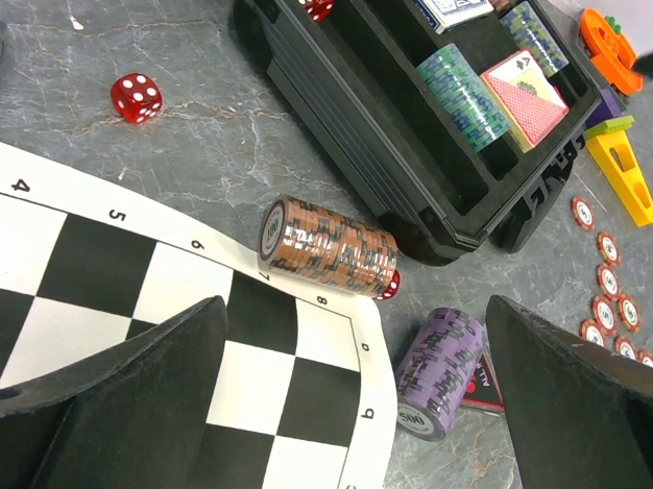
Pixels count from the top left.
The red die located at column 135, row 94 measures 2 centimeters across.
